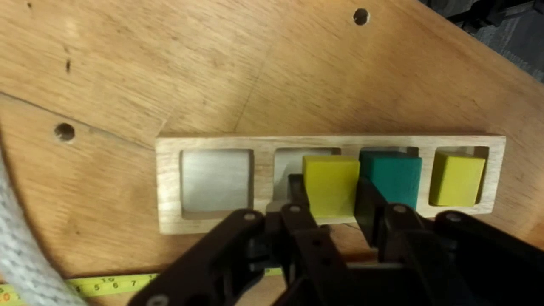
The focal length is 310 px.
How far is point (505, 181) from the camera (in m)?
0.219
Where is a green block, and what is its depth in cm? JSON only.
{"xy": [398, 177], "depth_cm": 17.2}
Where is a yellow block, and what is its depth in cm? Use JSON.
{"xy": [331, 187], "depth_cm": 16.2}
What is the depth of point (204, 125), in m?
0.172
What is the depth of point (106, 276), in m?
0.179
